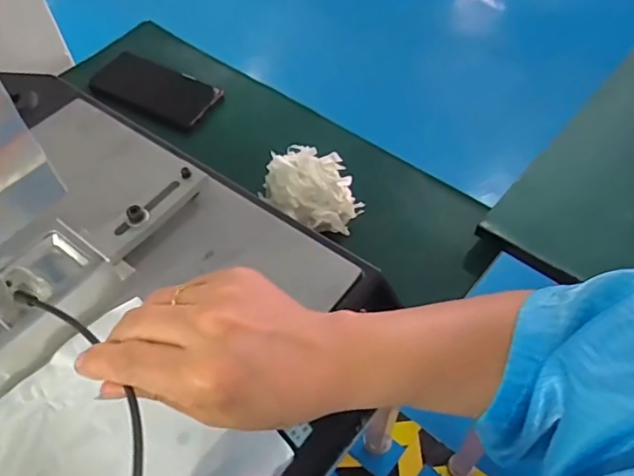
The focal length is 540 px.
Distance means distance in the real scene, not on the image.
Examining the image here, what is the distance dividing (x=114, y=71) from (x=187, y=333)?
0.56 m

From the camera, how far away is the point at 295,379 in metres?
0.25

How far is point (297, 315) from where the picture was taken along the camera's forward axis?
27.8 cm

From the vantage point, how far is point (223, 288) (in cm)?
26.1

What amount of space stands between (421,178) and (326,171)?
12.9 cm

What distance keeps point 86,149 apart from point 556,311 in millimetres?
421

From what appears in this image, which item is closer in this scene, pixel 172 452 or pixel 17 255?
pixel 172 452

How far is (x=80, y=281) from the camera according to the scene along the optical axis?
38.2cm

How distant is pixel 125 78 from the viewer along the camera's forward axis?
0.69 meters

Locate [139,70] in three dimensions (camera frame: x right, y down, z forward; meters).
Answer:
(-0.226, -0.212, 0.695)

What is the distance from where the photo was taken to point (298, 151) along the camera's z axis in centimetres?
52.0

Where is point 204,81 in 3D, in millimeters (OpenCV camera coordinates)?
(-139, -194, 679)

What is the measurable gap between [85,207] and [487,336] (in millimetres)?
343

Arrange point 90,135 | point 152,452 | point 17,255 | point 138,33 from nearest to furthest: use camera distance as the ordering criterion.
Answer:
1. point 152,452
2. point 17,255
3. point 90,135
4. point 138,33

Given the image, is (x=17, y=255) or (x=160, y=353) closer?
(x=160, y=353)

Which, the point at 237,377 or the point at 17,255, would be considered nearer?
the point at 237,377

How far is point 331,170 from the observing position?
515mm

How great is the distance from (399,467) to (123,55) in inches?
33.78

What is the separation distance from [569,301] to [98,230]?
0.35 metres

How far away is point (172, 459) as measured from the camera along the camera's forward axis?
0.34 m

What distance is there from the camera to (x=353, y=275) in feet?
1.39

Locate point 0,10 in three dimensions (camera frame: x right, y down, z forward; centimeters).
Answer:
(-38.1, -27.3, 66.5)

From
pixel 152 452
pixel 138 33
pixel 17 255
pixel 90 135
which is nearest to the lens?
pixel 152 452
